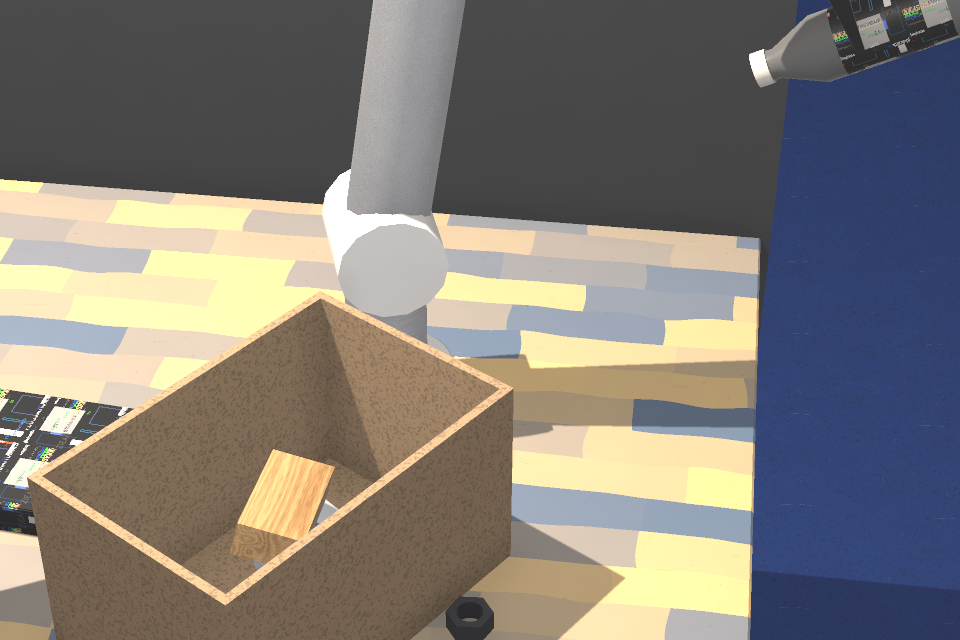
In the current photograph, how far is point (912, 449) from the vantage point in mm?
2985

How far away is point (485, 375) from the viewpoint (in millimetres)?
1405

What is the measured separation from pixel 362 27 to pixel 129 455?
58.8cm

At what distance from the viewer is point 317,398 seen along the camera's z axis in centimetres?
153.7

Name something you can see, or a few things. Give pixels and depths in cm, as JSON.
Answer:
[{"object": "block", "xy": [281, 506], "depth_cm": 134.2}]

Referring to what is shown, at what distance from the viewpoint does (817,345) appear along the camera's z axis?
10.541 ft

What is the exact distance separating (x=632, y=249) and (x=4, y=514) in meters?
0.68

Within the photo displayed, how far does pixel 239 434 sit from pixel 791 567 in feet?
4.83

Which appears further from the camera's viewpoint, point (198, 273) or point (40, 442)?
point (198, 273)

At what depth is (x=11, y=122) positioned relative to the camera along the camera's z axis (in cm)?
191.5

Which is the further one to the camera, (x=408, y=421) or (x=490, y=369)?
(x=490, y=369)

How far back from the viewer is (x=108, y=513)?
138.1 cm

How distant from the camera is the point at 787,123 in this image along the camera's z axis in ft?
12.61

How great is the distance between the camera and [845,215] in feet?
11.66

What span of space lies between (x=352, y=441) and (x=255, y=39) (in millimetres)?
477

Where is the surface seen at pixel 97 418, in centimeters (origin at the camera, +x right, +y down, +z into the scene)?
(-32.8, 8.5, 158.9)

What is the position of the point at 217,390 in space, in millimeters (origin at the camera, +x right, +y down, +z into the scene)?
(-202, 54, 1428)

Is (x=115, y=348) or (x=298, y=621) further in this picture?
(x=115, y=348)
